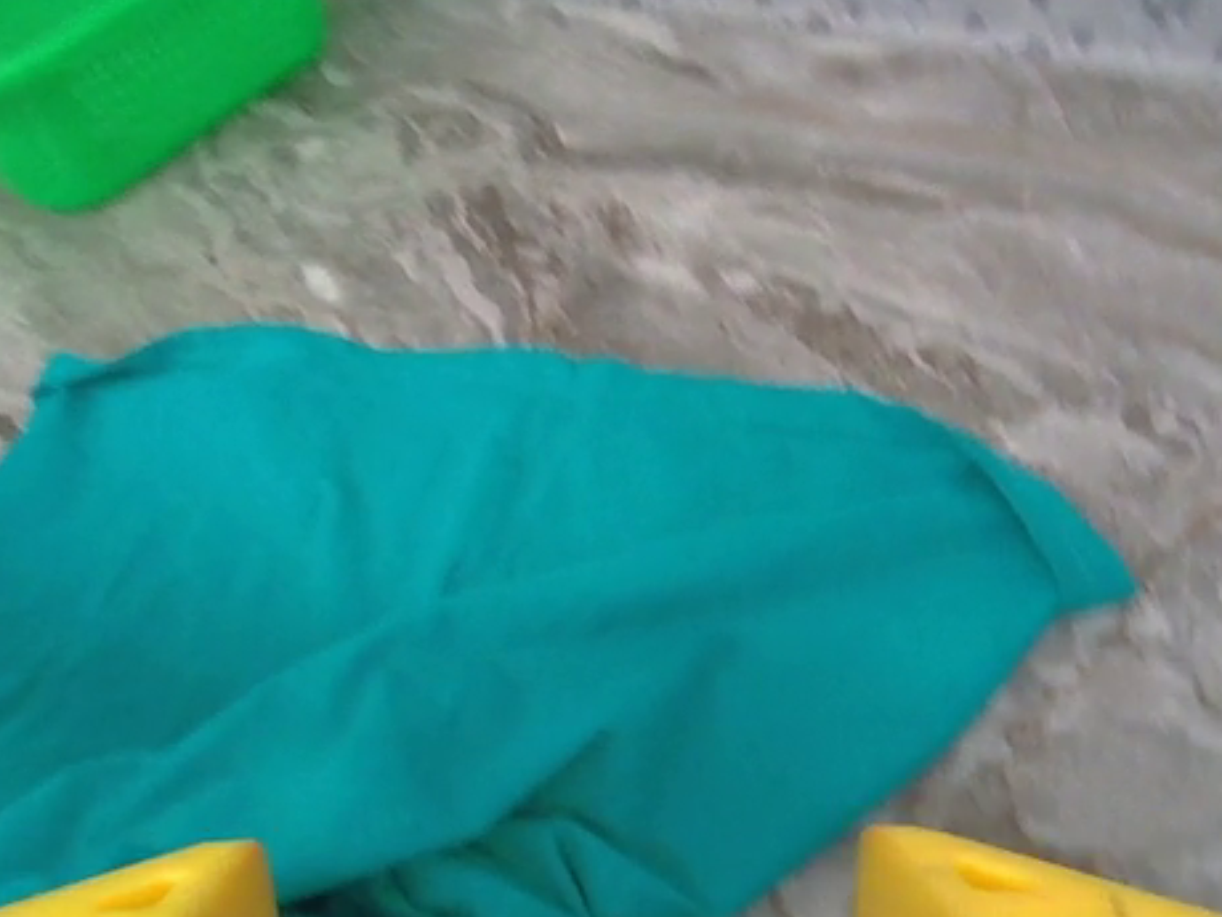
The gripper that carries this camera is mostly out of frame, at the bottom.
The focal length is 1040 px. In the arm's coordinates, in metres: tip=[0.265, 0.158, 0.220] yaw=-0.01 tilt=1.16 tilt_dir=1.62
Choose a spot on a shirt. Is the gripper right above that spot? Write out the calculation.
Shirt: at (500, 548)
Spot straight below the gripper: below the image
Offset right in the image ≈ -0.046 m
Offset up in the image ≈ 0.185 m
Image right, in the arm's axes = (cos(yaw), sin(yaw)) = (cos(-0.01), sin(-0.01)) = (1.000, -0.010)
Image up, in the arm's axes = (-sin(yaw), cos(yaw)) = (0.010, 1.000)
Move = offset right × image right + offset up × image up = -0.046 × (1.000, -0.010) + 0.185 × (0.010, 1.000) = (-0.044, 0.185) m
Goal = tip + move = (0.265, 0.158) + (-0.044, 0.185) = (0.221, 0.343) m
Distance to move = √((-0.044)² + 0.185²) = 0.190 m
Lined up (within 0.02 m)? 0.190 ≥ 0.02, so no
